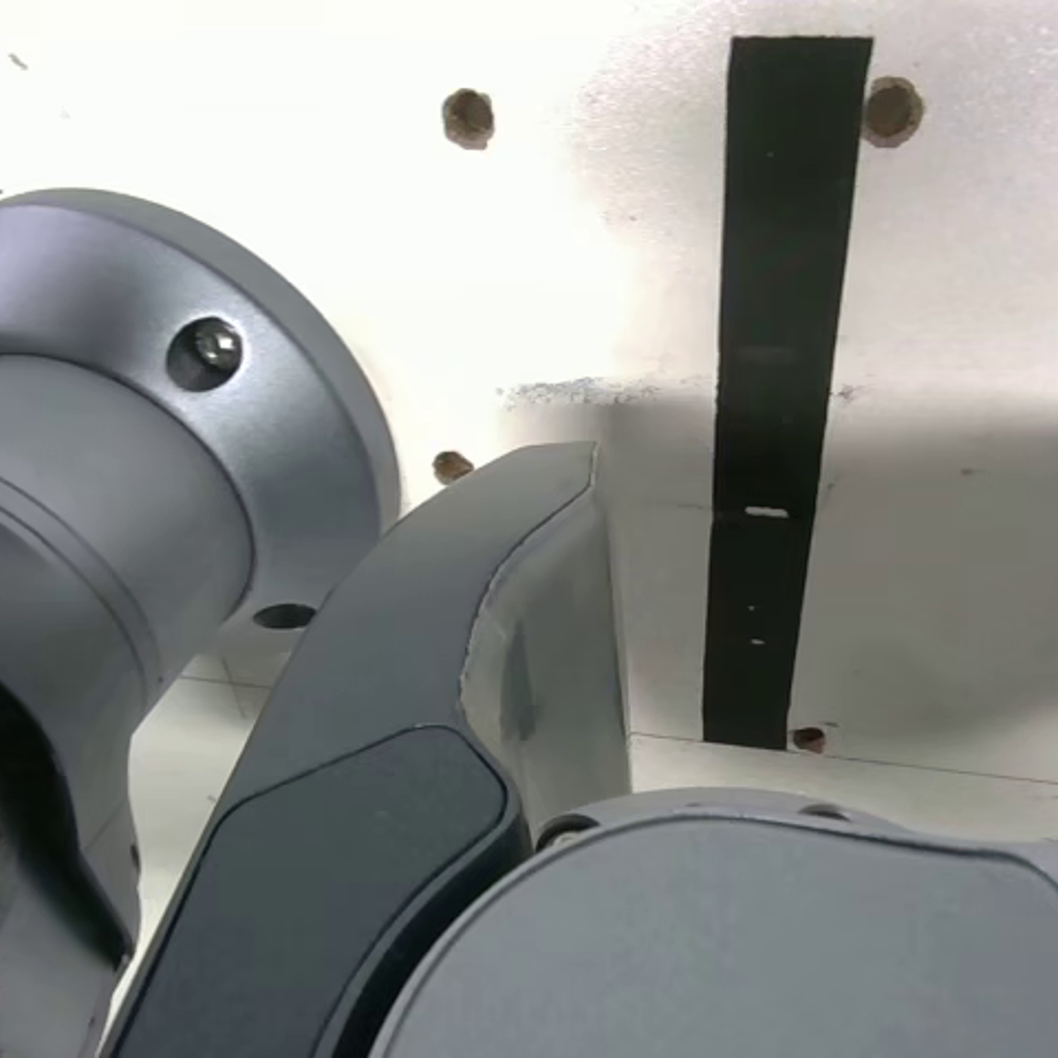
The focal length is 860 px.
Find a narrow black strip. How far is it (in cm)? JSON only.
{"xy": [794, 87], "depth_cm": 12.5}
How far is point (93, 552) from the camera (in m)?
0.13
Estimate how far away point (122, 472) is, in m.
0.14
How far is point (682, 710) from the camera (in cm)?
20.5
